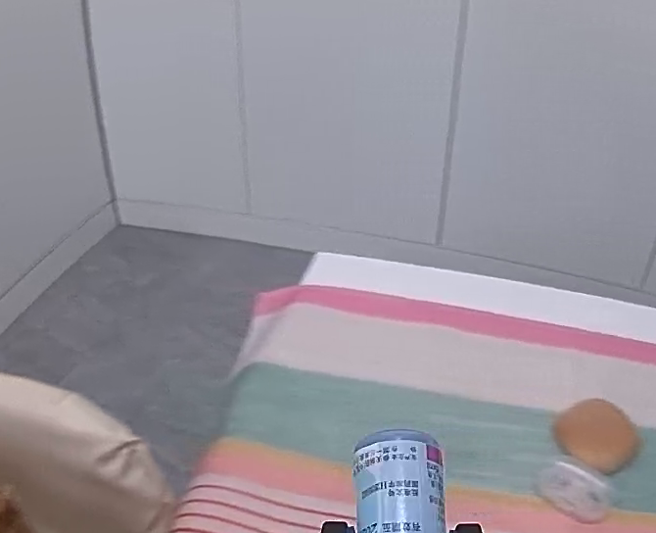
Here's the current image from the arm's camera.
Q1. What's the distance from my viewpoint to the cream cushion at 24,436, in inches?
A1. 13.9 inches

Q2. Tell me the distance between the camera and the spot at 489,255. I need it in inches.
A2. 51.6 inches

Q3. Report the depth value at the spot at 637,531. I need it in inches.
A3. 13.3 inches

Q4. Compare the depth of the spot at 401,160 and the spot at 52,479. Which is farther?
A4. the spot at 401,160

Q5. Give me the depth of the spot at 631,394. I need it in inches.
A5. 17.7 inches

